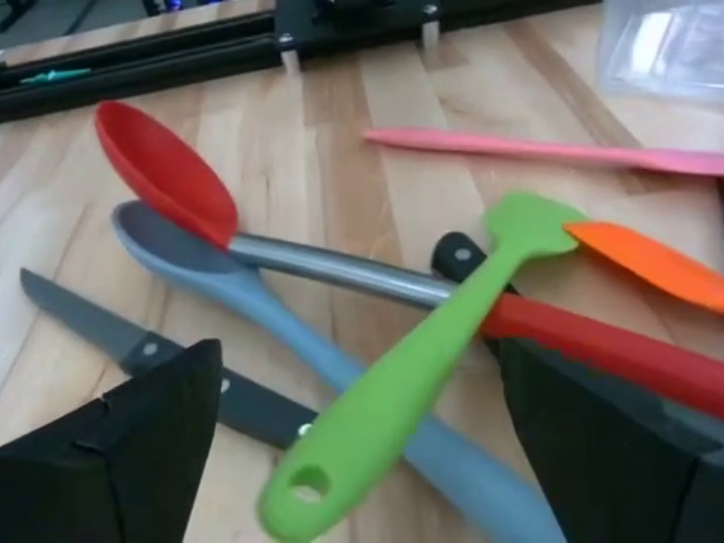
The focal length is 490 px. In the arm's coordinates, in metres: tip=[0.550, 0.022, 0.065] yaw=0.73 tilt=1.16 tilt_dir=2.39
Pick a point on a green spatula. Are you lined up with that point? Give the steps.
Green spatula: at (338, 460)
Spot straight below the gripper: (371, 376)
Error right in the image ≈ -0.007 m
Error up in the image ≈ -0.023 m
Image right, in the arm's axes = (cos(yaw), sin(yaw)) = (cos(0.73), sin(0.73)) = (0.745, 0.667)
Image up, in the arm's axes = (-sin(yaw), cos(yaw)) = (-0.667, 0.745)
Move = error right × image right + error up × image up = -0.007 × (0.745, 0.667) + (-0.023) × (-0.667, 0.745) = (0.010, -0.022) m
Goal = tip + move = (0.550, 0.022) + (0.010, -0.022) = (0.560, 0.000) m
Distance to move = √(0.010² + (-0.022)²) = 0.024 m
Lined up (within 0.02 m)? 0.024 ≥ 0.02, so no
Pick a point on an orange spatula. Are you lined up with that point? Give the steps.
Orange spatula: at (646, 257)
Spot straight below the gripper: (371, 376)
Error right in the image ≈ 0.106 m
Error up in the image ≈ 0.075 m
Image right, in the arm's axes = (cos(yaw), sin(yaw)) = (cos(0.73), sin(0.73)) = (0.745, 0.667)
Image up, in the arm's axes = (-sin(yaw), cos(yaw)) = (-0.667, 0.745)
Move = error right × image right + error up × image up = 0.106 × (0.745, 0.667) + 0.075 × (-0.667, 0.745) = (0.029, 0.127) m
Goal = tip + move = (0.550, 0.022) + (0.029, 0.127) = (0.579, 0.149) m
Distance to move = √(0.029² + 0.127²) = 0.130 m
Lined up (within 0.02 m)? 0.130 ≥ 0.02, so no
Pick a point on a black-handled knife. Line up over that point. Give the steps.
Black-handled knife: at (261, 414)
Spot straight below the gripper: (371, 376)
Error right in the image ≈ -0.045 m
Error up in the image ≈ 0.025 m (measured in the arm's xy plane; from this camera angle, the point appears below the landing spot)
Image right, in the arm's axes = (cos(yaw), sin(yaw)) = (cos(0.73), sin(0.73)) = (0.745, 0.667)
Image up, in the arm's axes = (-sin(yaw), cos(yaw)) = (-0.667, 0.745)
Move = error right × image right + error up × image up = -0.045 × (0.745, 0.667) + 0.025 × (-0.667, 0.745) = (-0.050, -0.011) m
Goal = tip + move = (0.550, 0.022) + (-0.050, -0.011) = (0.500, 0.011) m
Distance to move = √((-0.050)² + (-0.011)²) = 0.051 m
Lined up before moving (within 0.02 m)? 0.051 ≥ 0.02, so no
